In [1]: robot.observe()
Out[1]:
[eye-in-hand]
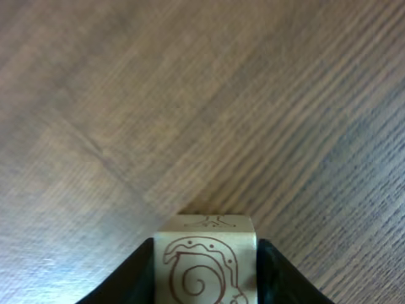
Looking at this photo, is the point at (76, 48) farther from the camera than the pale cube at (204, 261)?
Yes
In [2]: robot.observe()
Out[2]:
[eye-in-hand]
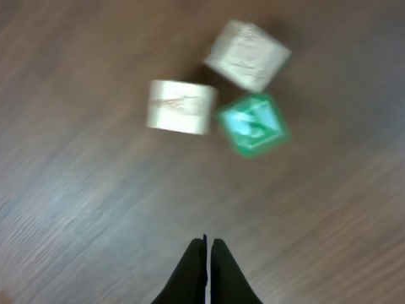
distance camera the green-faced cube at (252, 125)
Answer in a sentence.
The depth of the green-faced cube at (252, 125) is 6.4 in.
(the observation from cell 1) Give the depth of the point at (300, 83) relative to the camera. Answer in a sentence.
Measured from the camera, the point at (300, 83) is 4.3 in away.
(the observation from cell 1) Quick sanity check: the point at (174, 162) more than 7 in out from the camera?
No
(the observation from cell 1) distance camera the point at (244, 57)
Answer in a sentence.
Seen from the camera, the point at (244, 57) lies at a depth of 4.5 in.
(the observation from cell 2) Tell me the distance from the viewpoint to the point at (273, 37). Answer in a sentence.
The point at (273, 37) has a depth from the camera of 7.1 in.
